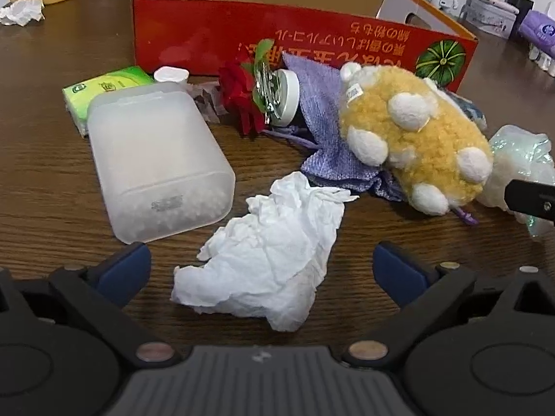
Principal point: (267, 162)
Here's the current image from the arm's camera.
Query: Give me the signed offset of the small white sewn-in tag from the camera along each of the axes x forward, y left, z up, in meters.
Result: (0.190, -0.050, 0.036)
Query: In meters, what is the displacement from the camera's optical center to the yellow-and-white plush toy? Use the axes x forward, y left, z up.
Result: (0.177, -0.070, 0.017)
